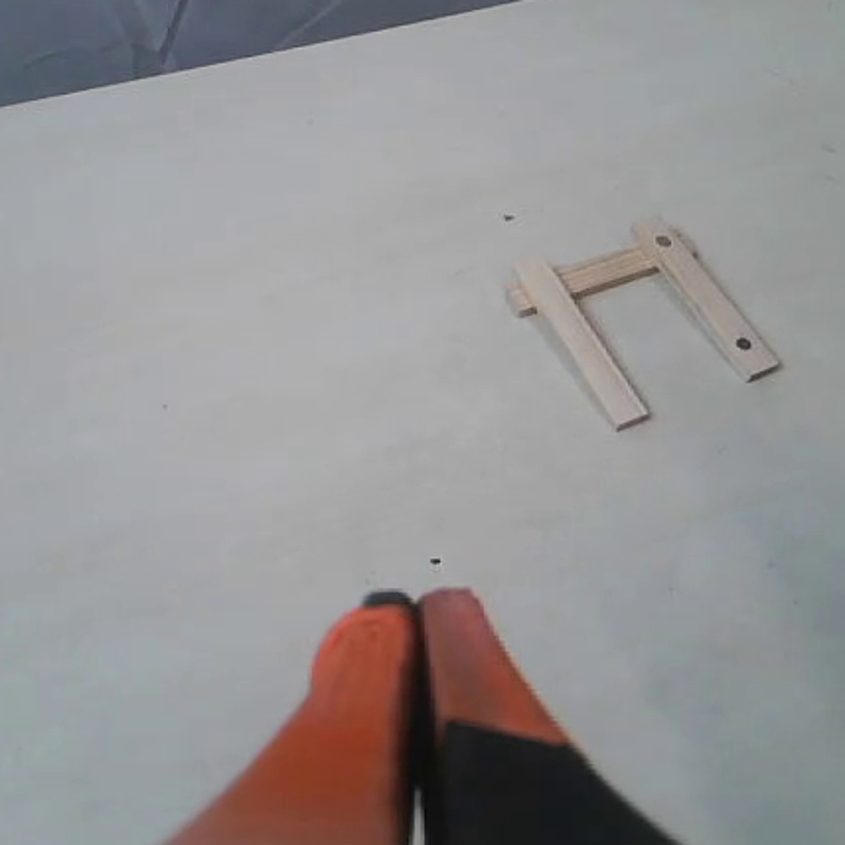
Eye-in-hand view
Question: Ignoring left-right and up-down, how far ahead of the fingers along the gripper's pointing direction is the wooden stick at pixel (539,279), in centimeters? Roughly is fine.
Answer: approximately 42cm

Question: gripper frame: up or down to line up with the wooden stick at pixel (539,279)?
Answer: down

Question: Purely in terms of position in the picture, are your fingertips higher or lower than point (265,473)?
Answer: lower

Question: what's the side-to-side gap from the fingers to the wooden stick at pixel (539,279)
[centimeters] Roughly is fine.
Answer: right: 7cm

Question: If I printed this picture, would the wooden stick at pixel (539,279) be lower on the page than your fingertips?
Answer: no

